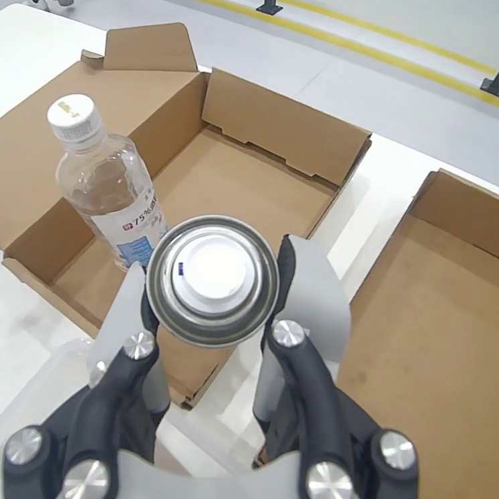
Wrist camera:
How much is the width of the can (inches)? Answer in JSON.
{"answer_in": 1.5}
How far does the can lie from the point of view of this shot (inches)? Answer in JSON.
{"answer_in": 3.4}
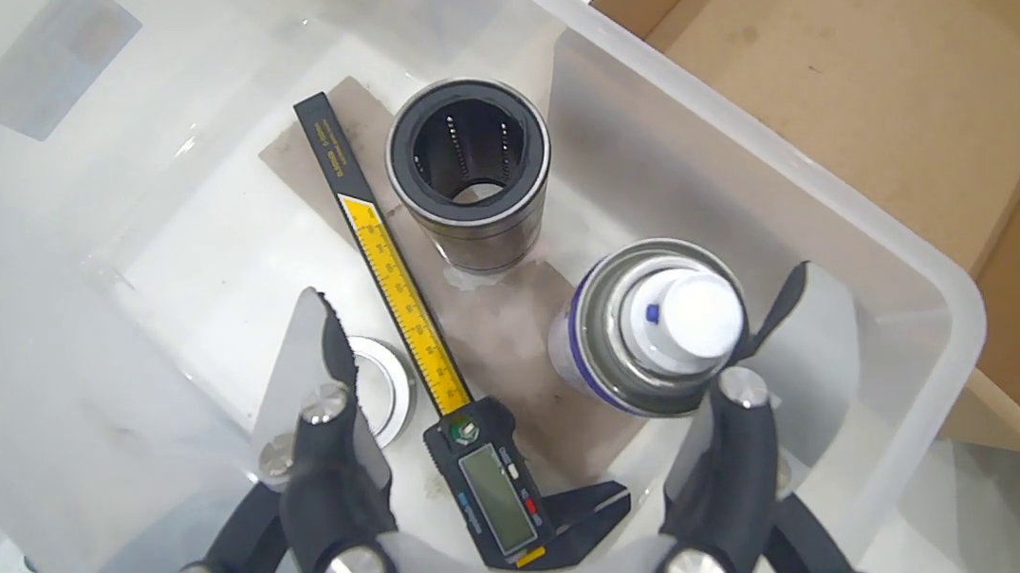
How much is the width of the spray can seen at (654, 320) (inches)? Answer in JSON.
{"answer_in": 1.3}
How far does the spray can seen at (654, 320) lie from the point of view of this shot (inches)? Answer in JSON.
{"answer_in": 3.3}
